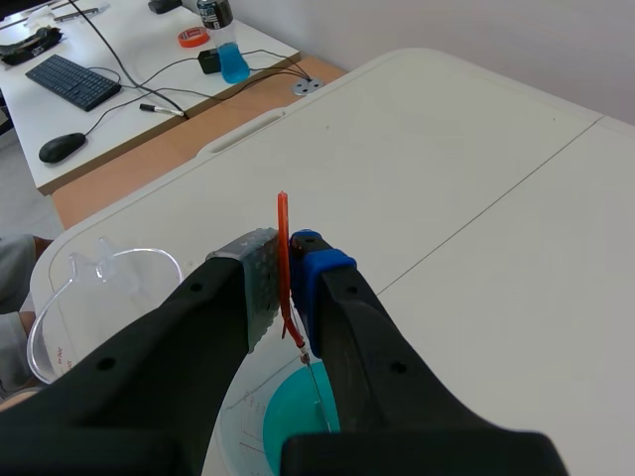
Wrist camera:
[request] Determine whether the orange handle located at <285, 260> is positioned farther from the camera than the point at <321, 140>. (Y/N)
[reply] N
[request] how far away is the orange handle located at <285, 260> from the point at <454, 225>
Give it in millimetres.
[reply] 262 mm
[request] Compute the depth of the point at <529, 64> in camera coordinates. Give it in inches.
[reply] 22.3 in from the camera.
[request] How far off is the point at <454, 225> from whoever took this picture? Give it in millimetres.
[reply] Roughly 349 mm from the viewpoint.
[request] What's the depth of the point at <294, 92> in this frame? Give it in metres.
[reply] Maybe 0.894 m.
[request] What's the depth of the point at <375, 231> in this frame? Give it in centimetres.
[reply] Roughly 35.7 cm from the viewpoint.
